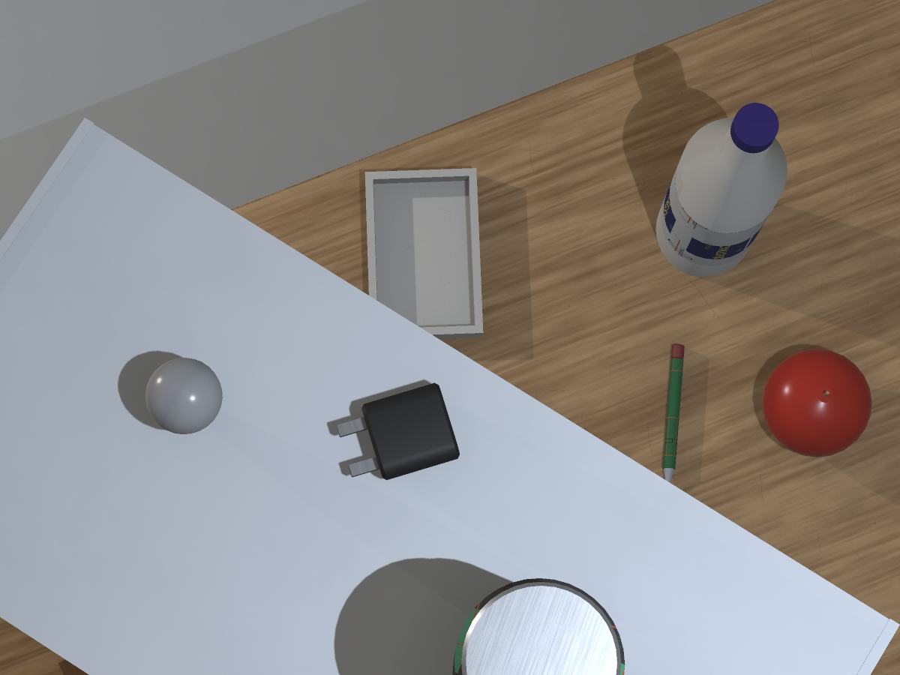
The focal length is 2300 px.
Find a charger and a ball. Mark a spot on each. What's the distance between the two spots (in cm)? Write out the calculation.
Charger: pixel (405, 433), depth ≈ 119.9 cm
Ball: pixel (184, 396), depth ≈ 118.0 cm
Offset in the image plane ≈ 11.5 cm
Depth offset = 119.9 - 118.0 = 1.9 cm
Total distance = √(offset in the image plane² + depth offset²) = √(11.5² + 1.9²) = 11.7 cm
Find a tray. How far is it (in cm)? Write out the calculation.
Position in the image: (426, 248)
Edges: (367, 256), (479, 252)
Span in the image = √((479 - 367)² + (256 - 252)²) = 112 px
Actual span ≈ 8.7 cm
Distance from the camera = focal length × actual span / span in the image = 2300 × 8.7 / 112 = 178.7 cm
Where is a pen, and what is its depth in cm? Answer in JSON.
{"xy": [673, 411], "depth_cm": 178.2}
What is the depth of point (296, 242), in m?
1.81
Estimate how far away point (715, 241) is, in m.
1.69
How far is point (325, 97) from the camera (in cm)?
276.6
